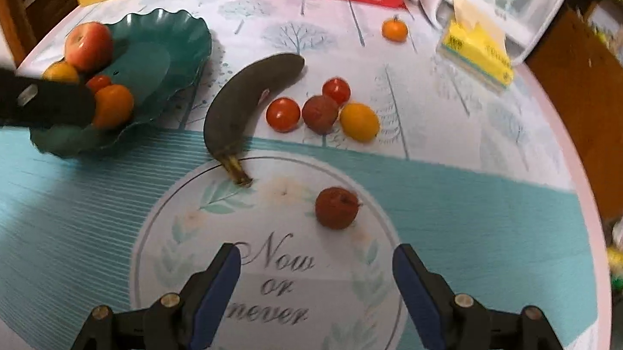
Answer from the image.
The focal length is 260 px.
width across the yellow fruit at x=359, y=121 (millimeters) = 36
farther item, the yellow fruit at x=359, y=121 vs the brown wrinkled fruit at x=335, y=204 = yellow fruit
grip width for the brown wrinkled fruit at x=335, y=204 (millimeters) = 29
